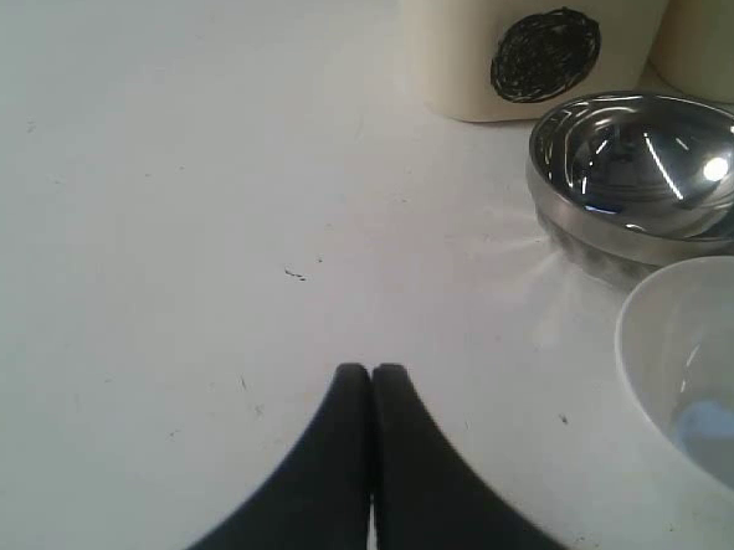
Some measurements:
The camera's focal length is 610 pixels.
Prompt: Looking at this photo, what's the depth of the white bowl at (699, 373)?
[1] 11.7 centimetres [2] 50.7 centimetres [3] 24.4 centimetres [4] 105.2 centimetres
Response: 3

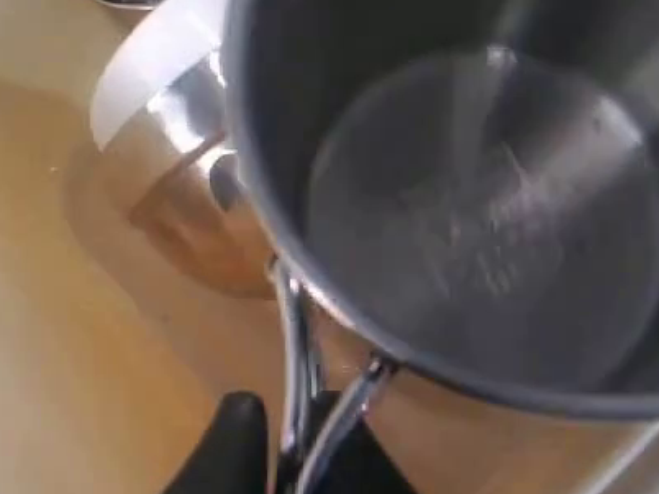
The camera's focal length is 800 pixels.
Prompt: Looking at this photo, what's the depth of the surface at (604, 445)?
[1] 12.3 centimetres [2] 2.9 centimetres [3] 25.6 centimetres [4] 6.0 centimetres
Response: 3

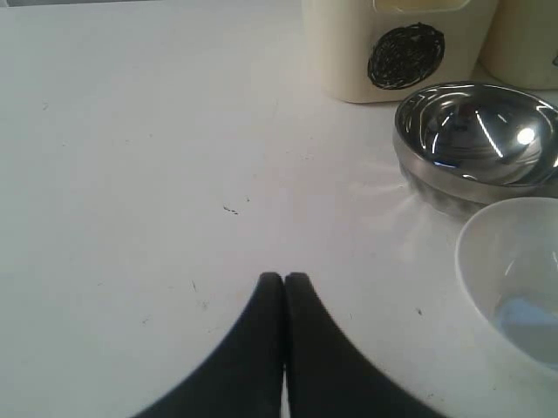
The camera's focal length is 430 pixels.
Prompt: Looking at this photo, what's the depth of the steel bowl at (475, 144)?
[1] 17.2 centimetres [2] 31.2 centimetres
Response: 2

